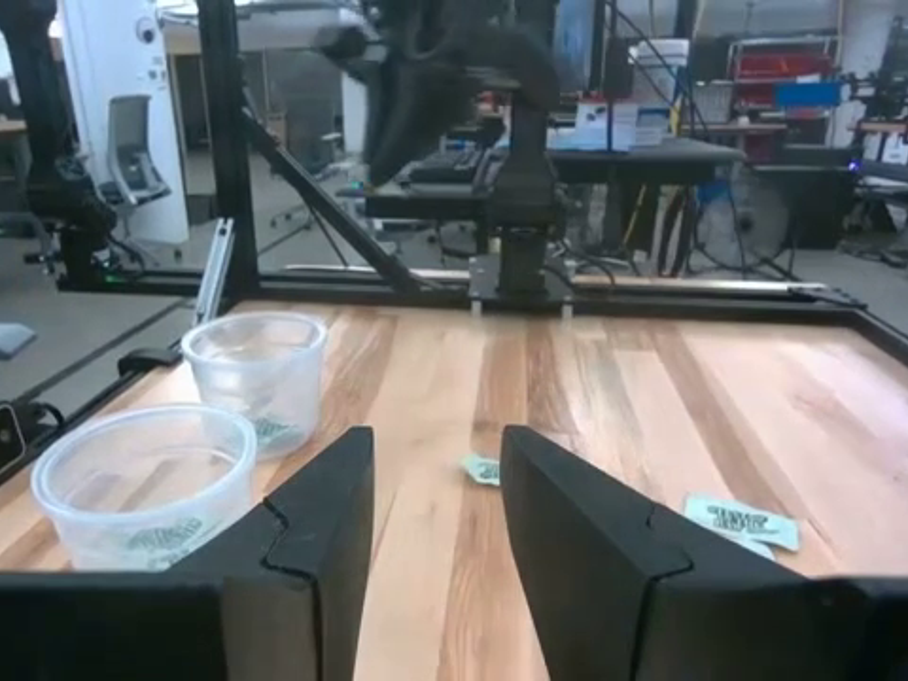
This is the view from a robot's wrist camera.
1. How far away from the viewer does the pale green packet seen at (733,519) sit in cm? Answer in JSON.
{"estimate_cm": 37.7}
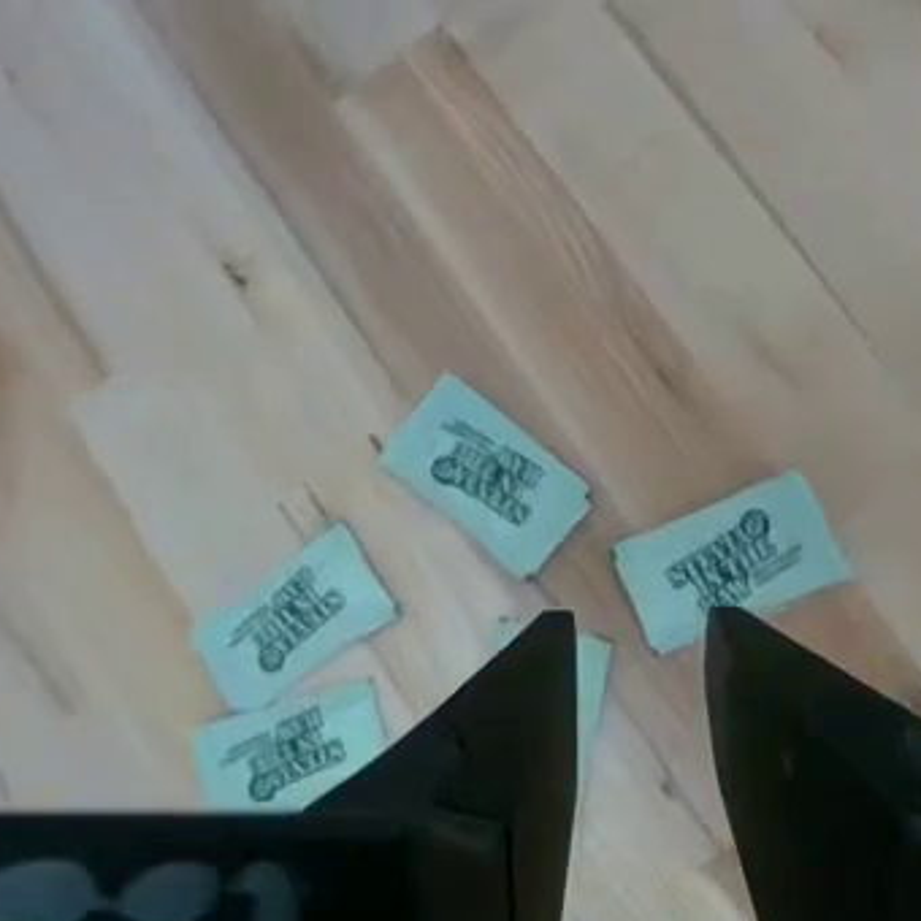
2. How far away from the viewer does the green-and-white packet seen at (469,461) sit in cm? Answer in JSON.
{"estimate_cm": 26.8}
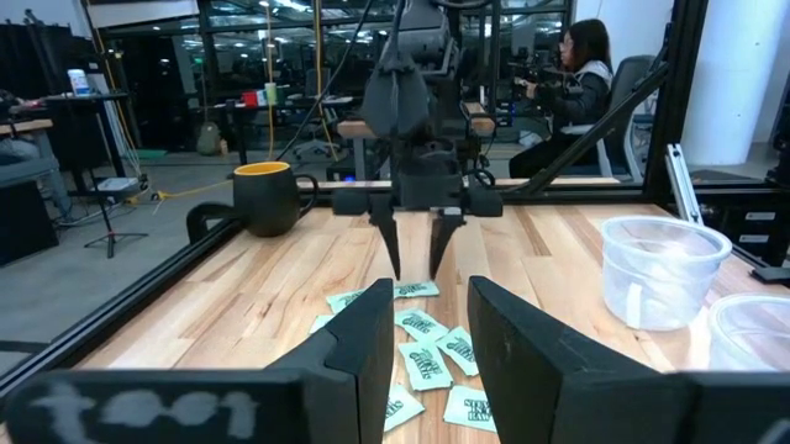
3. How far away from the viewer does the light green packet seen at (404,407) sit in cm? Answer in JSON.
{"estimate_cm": 30.5}
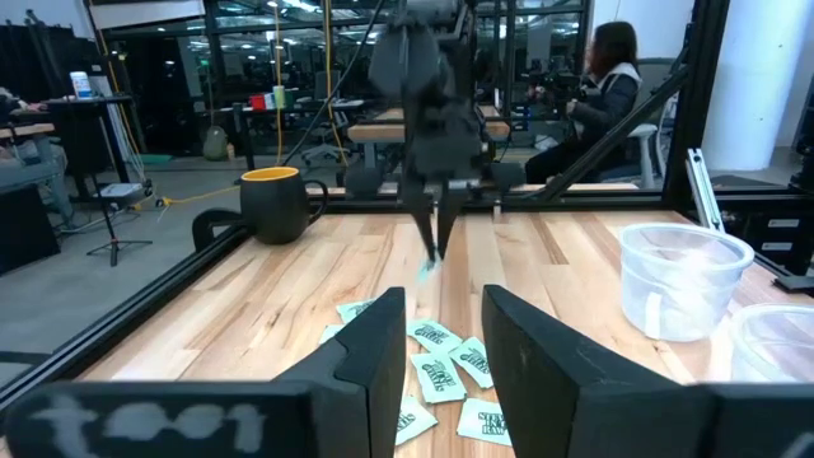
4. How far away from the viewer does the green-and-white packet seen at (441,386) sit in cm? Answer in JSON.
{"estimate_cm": 33.8}
